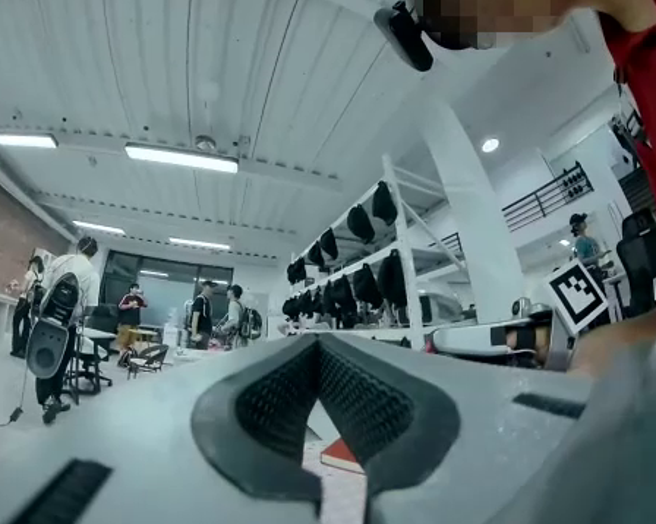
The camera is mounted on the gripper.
camera depth of the surface at (331, 287) (meters) ... 1.59
the surface at (473, 110) ↔ the surface at (295, 215) distance (meters) ... 3.10
the surface at (464, 169) distance from viewpoint (meters) ... 1.29
estimated depth of the surface at (128, 188) (meters) ... 2.66
range to the surface at (473, 110) (meters) ... 1.74
